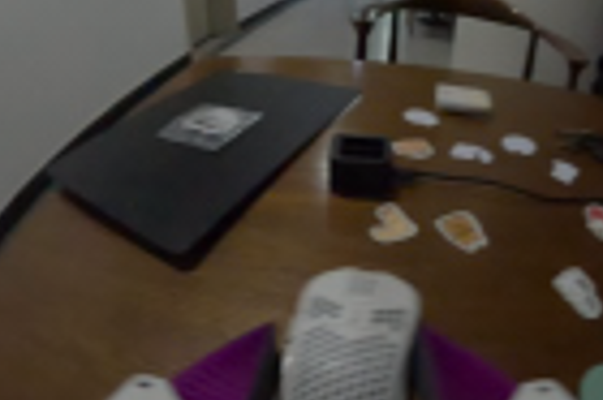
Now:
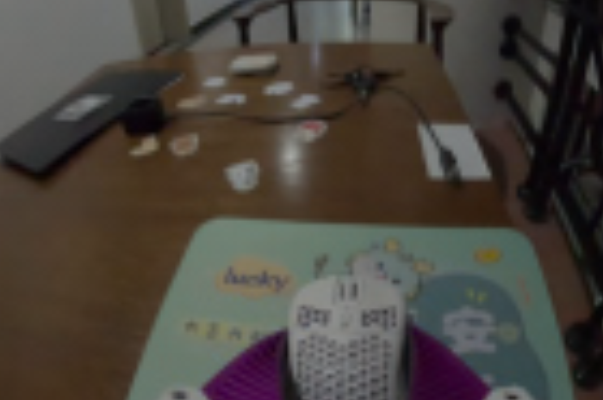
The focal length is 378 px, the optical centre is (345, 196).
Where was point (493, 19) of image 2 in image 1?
[590, 55]
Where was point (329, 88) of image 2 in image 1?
[571, 153]
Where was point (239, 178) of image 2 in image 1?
[577, 297]
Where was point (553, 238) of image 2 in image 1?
out of view
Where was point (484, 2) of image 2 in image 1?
[584, 36]
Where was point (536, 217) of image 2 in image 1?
out of view
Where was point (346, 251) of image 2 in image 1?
out of view
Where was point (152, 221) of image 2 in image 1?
hidden
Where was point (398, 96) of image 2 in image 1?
out of view
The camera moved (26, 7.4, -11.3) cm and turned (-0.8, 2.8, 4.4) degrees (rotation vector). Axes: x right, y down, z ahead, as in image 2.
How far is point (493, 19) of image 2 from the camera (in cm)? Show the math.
In image 1: (590, 55)
Lens distortion: too large to triangulate
Estimated depth ≈ 131.2 cm
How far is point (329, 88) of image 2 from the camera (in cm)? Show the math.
In image 1: (571, 153)
Lens distortion: too large to triangulate
Estimated depth ≈ 50.1 cm
